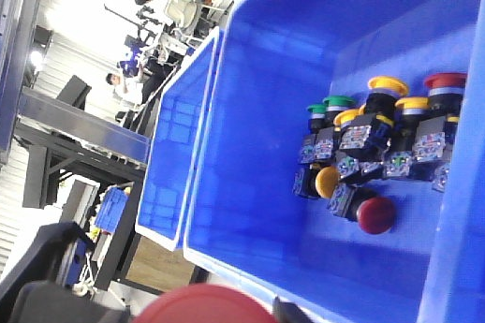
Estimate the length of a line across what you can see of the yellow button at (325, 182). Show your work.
Physical span ~ 3.6 cm
Edge pixels: (320, 194), (334, 166)
Span in pixels = sqrt((334 - 320)**2 + (194 - 166)**2) = 31 px
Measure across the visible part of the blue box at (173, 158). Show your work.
Physical span ~ 32.3 cm
Edge pixels: (157, 242), (193, 55)
Span in pixels = sqrt((193 - 157)**2 + (242 - 55)**2) = 190 px
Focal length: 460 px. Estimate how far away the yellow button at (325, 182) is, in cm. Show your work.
Distance from the camera = focal length * physical span / span in pixels = 460 * 3.6 / 31 = 53.4 cm
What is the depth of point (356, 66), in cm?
58.0
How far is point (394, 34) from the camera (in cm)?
51.9
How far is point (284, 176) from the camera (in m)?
0.616
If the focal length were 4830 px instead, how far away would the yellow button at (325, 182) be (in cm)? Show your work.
Distance from the camera = focal length * physical span / span in pixels = 4830 * 3.6 / 31 = 560.9 cm
